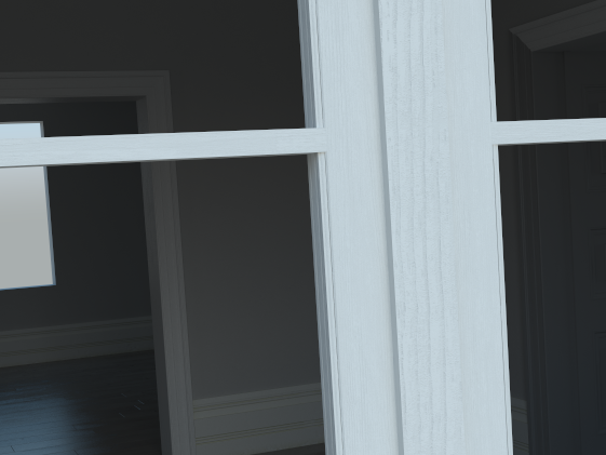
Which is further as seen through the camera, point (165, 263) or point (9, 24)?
point (165, 263)

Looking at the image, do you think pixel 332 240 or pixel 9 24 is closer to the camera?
pixel 332 240

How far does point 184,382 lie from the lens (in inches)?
209

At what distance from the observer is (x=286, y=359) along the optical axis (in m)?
5.61

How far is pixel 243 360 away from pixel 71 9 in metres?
2.16

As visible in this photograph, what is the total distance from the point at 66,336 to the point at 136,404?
279 centimetres

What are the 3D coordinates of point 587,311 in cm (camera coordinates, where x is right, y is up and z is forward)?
(139, -42, 477)

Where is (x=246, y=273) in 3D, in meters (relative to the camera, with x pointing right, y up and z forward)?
(-0.32, -0.27, 5.50)

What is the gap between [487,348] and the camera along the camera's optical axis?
29.8 inches

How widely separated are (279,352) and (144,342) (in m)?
4.66

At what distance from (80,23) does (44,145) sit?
15.5 ft

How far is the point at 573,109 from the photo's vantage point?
15.5 feet

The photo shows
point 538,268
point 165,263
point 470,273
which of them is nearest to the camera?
point 470,273

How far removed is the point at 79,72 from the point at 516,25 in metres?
2.25

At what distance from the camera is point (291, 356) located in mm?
5617

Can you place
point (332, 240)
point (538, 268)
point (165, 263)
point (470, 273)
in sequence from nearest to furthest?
point (332, 240), point (470, 273), point (538, 268), point (165, 263)

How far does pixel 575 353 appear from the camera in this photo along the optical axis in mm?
4765

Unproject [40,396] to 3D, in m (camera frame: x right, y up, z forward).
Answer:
(-2.14, -1.38, 7.67)

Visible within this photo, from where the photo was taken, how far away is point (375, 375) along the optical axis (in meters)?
0.72

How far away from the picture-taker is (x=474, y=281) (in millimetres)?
751

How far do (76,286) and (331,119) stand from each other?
9.35 m

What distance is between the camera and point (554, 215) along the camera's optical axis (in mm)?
4713

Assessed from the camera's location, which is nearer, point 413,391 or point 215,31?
point 413,391
